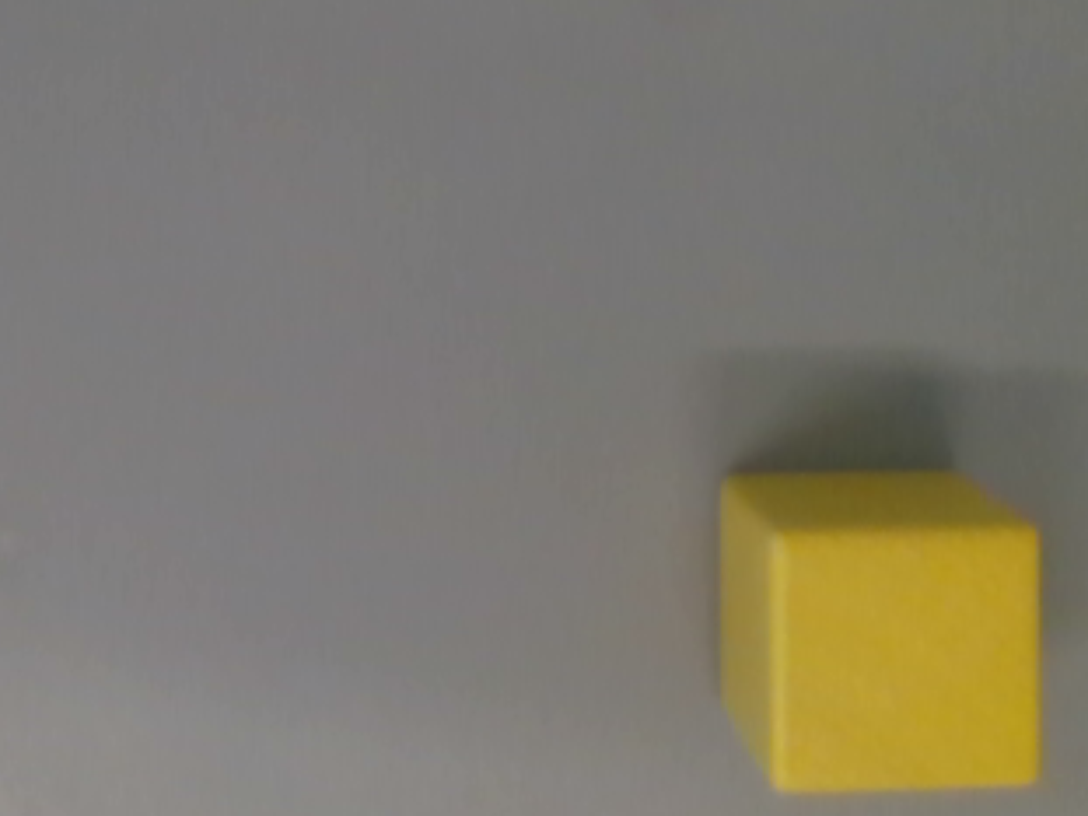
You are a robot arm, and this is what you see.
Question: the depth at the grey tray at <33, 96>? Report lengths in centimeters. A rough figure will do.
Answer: Around 39 cm.

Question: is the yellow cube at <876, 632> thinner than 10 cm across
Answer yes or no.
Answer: Yes

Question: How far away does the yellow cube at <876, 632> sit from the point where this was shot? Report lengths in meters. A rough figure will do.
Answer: It's about 0.35 m away.

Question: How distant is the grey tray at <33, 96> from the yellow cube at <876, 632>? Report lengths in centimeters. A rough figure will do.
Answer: Roughly 17 cm in a straight line.

